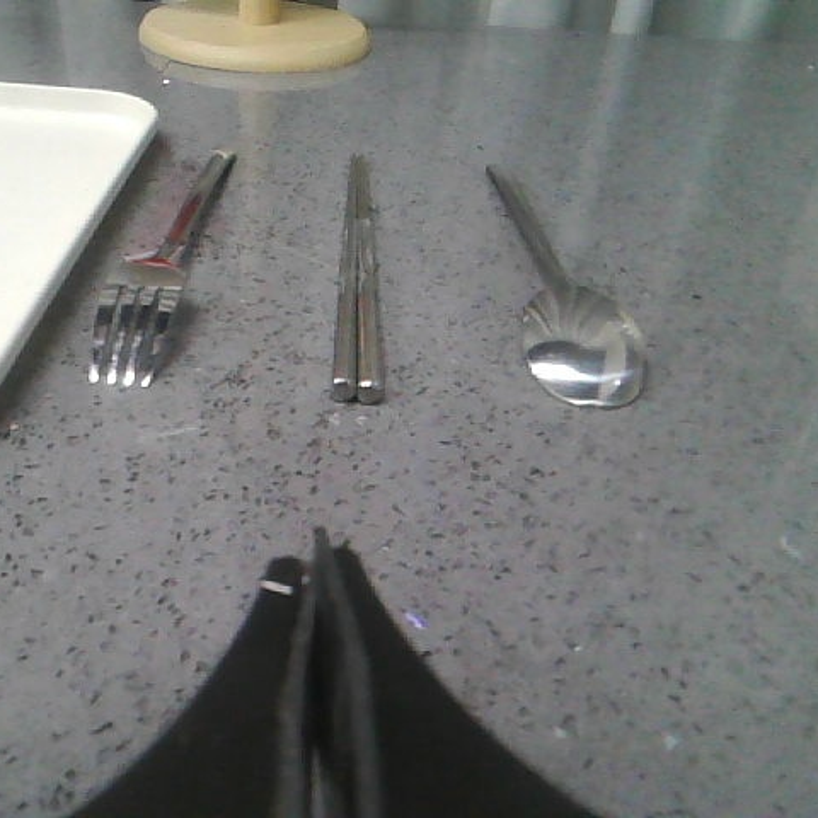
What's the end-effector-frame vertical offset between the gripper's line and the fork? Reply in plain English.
Seen from the wrist camera, the fork sits off the gripper axis vertically, at 0.008 metres up.
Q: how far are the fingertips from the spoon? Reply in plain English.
From the end effector fingertips to the spoon it is 0.177 metres.
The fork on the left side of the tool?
yes
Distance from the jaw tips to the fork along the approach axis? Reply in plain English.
Moving straight along its axis, the tool tip reaches the level of the fork after 0.153 metres.
